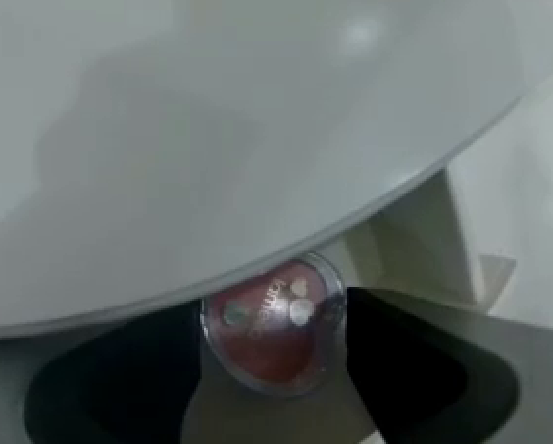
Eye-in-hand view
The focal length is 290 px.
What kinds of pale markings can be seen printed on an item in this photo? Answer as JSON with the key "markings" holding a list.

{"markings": ["lettering", "heart-like shapes"]}

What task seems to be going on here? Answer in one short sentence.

A small item seems to be getting picked up or put down beneath the edge of a large white curved surface.

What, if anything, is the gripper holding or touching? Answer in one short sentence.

It seems to have a round reddish case with a clear rim between its two black fingers.

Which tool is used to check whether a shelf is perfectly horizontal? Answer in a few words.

A spirit level

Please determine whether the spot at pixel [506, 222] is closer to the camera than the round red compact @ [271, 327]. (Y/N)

N

